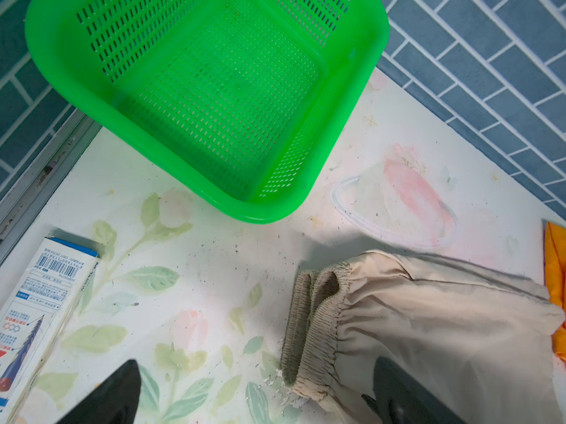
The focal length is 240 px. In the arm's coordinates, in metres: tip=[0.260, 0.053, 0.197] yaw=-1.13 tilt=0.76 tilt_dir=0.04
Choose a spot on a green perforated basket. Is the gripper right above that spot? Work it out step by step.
Green perforated basket: pixel (160, 161)
Where the gripper would land: (195, 316)
Gap right in the picture ≈ -0.046 m
Gap up in the picture ≈ 0.123 m
Picture right, in the arm's axes = (cos(yaw), sin(yaw)) = (cos(-1.13), sin(-1.13)) = (0.427, -0.904)
Picture up, in the arm's axes = (-sin(yaw), cos(yaw)) = (0.904, 0.427)
Move = gap right × picture right + gap up × picture up = -0.046 × (0.427, -0.904) + 0.123 × (0.904, 0.427) = (0.092, 0.094) m
Target = tip + move = (0.260, 0.053) + (0.092, 0.094) = (0.352, 0.147) m
Length of the move = √(0.092² + 0.094²) = 0.132 m
Lined up (within 0.02 m)? 0.132 ≥ 0.02, so no
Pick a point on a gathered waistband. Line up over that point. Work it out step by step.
Gathered waistband: pixel (314, 316)
Where the gripper would land: (195, 316)
Gap right in the picture ≈ 0.128 m
Gap up in the picture ≈ -0.002 m
Picture right, in the arm's axes = (cos(yaw), sin(yaw)) = (cos(-1.13), sin(-1.13)) = (0.427, -0.904)
Picture up, in the arm's axes = (-sin(yaw), cos(yaw)) = (0.904, 0.427)
Move = gap right × picture right + gap up × picture up = 0.128 × (0.427, -0.904) + (-0.002) × (0.904, 0.427) = (0.053, -0.117) m
Target = tip + move = (0.260, 0.053) + (0.053, -0.117) = (0.313, -0.064) m
Length of the move = √(0.053² + (-0.117)²) = 0.128 m
Lined up already (within 0.02 m)? 0.128 ≥ 0.02, so no
